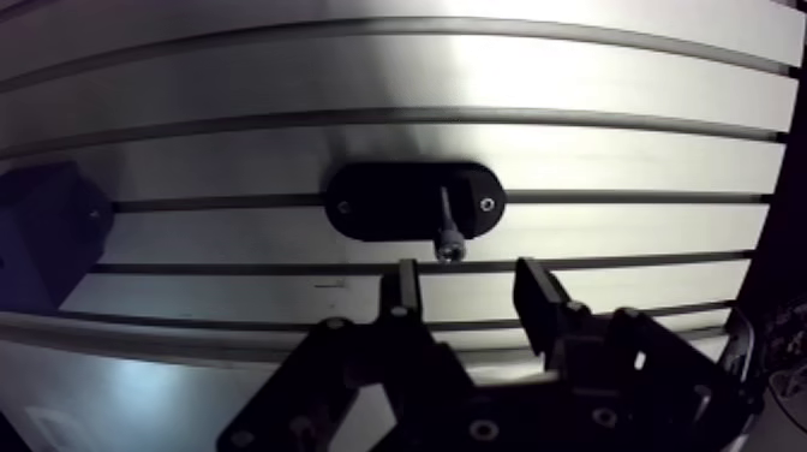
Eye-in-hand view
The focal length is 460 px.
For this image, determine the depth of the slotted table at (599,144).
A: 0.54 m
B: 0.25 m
B: 0.25 m
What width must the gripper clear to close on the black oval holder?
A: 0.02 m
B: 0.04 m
B: 0.04 m
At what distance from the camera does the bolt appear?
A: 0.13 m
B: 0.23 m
B: 0.23 m
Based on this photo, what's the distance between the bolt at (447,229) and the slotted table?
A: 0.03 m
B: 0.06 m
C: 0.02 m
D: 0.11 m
D: 0.11 m
